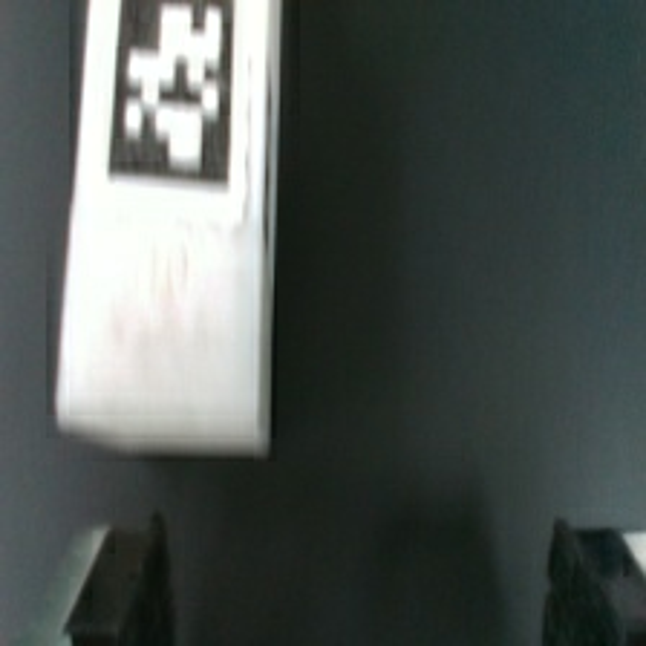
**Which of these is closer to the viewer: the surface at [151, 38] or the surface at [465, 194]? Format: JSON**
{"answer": "surface at [151, 38]"}

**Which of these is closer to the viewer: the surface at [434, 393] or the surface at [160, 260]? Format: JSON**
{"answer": "surface at [160, 260]"}

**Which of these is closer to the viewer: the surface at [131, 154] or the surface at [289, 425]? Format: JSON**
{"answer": "surface at [131, 154]"}

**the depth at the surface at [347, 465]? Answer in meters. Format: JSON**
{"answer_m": 0.102}

